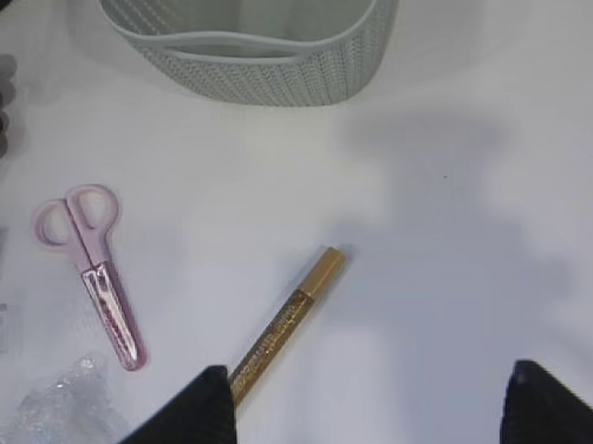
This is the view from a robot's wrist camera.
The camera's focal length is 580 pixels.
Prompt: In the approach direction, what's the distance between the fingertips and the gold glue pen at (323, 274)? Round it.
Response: 21 cm

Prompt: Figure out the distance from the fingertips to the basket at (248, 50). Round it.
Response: 23 cm

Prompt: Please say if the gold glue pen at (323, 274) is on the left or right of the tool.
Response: Left

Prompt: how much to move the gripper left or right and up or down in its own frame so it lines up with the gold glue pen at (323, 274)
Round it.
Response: Left: 2 cm, then down: 8 cm

